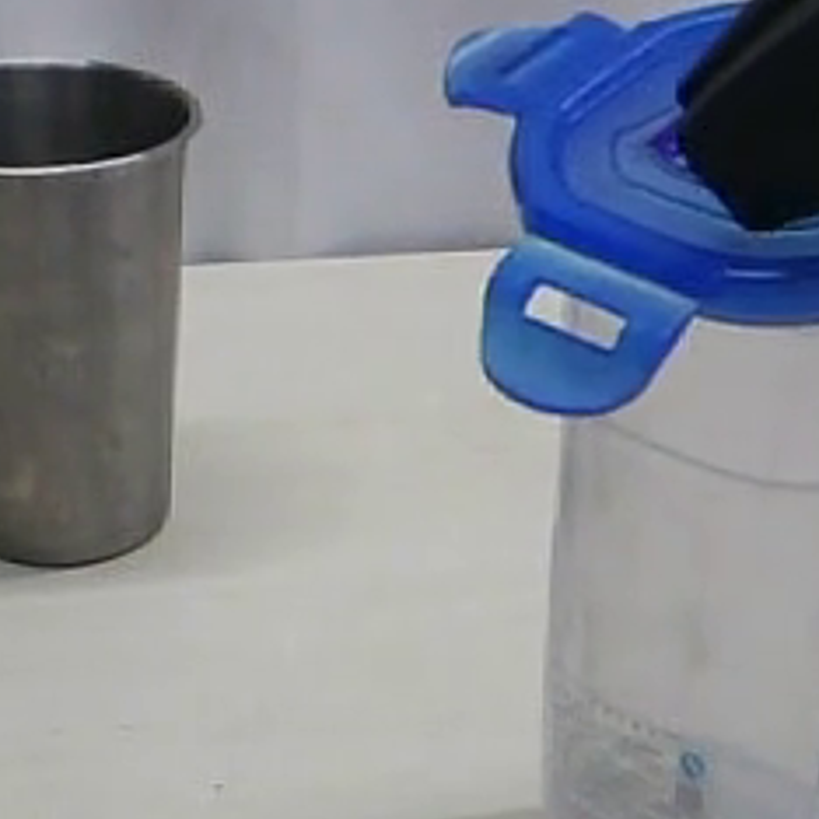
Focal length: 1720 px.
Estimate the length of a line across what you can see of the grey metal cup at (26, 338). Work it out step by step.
Physical span ≈ 14.1 cm
Endpoints: (26, 64), (26, 561)
Apparent span = 561 - 64 = 497 px
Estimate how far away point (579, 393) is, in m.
0.269
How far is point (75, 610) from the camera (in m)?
0.488
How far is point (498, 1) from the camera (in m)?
0.657
